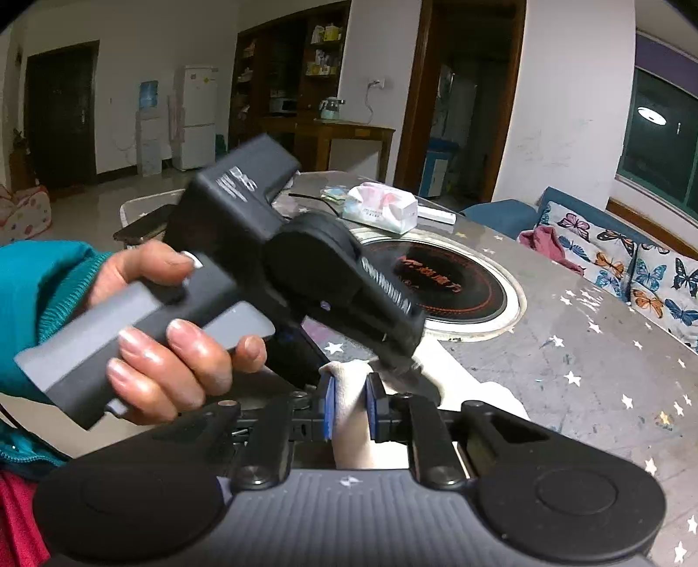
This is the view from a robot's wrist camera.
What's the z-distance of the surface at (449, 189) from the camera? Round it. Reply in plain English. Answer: The range from the camera to the surface at (449, 189) is 364 centimetres.
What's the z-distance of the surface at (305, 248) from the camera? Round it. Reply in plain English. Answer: The range from the camera to the surface at (305, 248) is 14 centimetres.
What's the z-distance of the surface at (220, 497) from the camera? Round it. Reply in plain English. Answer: The range from the camera to the surface at (220, 497) is 5 centimetres.
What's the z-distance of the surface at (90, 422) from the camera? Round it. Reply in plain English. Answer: The range from the camera to the surface at (90, 422) is 10 centimetres.
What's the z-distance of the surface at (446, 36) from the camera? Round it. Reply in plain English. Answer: The range from the camera to the surface at (446, 36) is 191 centimetres.
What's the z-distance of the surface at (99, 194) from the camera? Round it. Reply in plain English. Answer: The range from the camera to the surface at (99, 194) is 278 centimetres.
